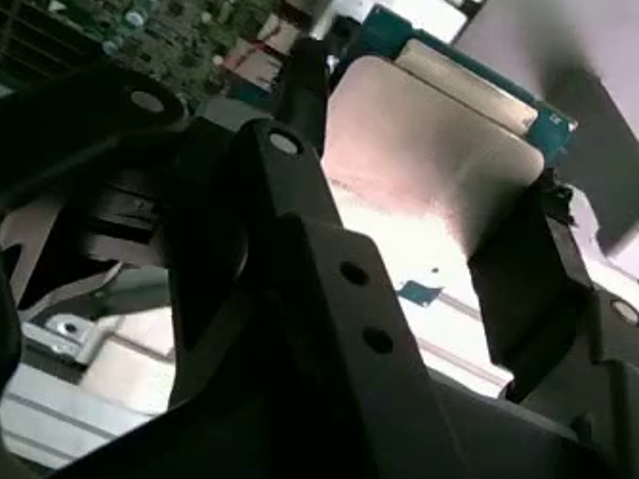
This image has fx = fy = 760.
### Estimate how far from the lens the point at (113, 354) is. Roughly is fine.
~29 centimetres

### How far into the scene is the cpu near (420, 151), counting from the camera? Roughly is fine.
~14 centimetres

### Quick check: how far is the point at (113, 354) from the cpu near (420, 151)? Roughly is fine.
~18 centimetres

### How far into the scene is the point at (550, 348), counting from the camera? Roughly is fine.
~12 centimetres

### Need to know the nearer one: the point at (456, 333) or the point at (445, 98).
the point at (445, 98)

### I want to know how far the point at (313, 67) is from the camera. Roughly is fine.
~14 centimetres

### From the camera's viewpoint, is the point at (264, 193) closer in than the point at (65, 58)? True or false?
true

